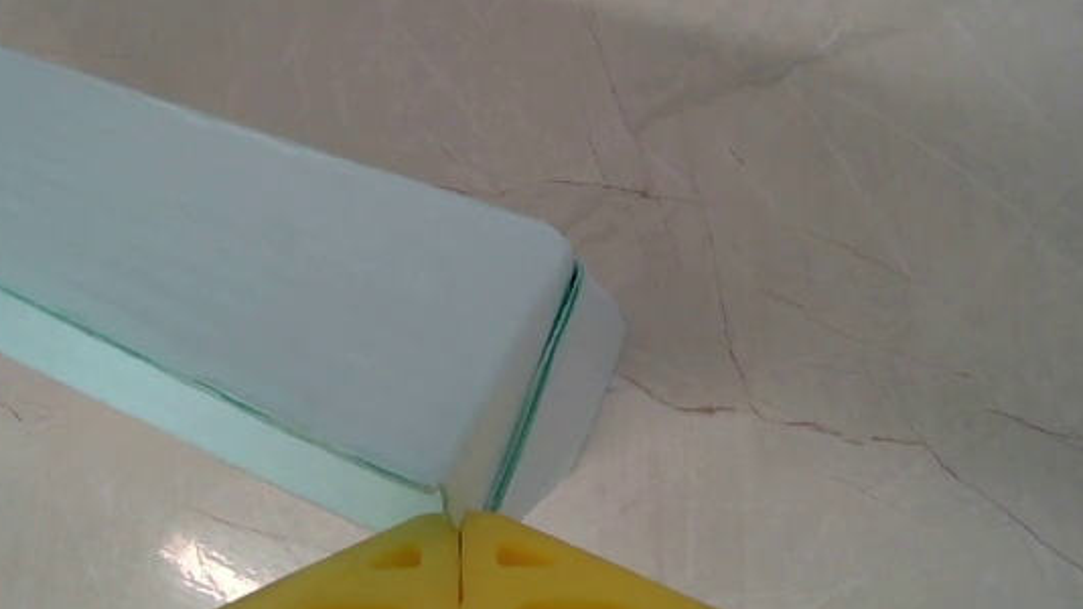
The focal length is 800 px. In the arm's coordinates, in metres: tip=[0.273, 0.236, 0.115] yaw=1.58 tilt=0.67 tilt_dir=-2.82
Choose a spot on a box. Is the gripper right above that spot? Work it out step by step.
Box: at (173, 277)
Where the gripper would land: (559, 477)
Offset right in the image ≈ -0.033 m
Offset up in the image ≈ 0.033 m
Image right, in the arm's axes = (cos(yaw), sin(yaw)) = (cos(1.58), sin(1.58)) = (-0.009, 1.000)
Image up, in the arm's axes = (-sin(yaw), cos(yaw)) = (-1.000, -0.009)
Move = offset right * image right + offset up * image up = -0.033 * (-0.009, 1.000) + 0.033 * (-1.000, -0.009) = (-0.033, -0.033) m
Target = tip + move = (0.273, 0.236) + (-0.033, -0.033) = (0.240, 0.203) m
Length of the move = sqrt((-0.033)^2 + (-0.033)^2) = 0.047 m
Lined up (within 0.02 m)? 0.047 >= 0.02, so no
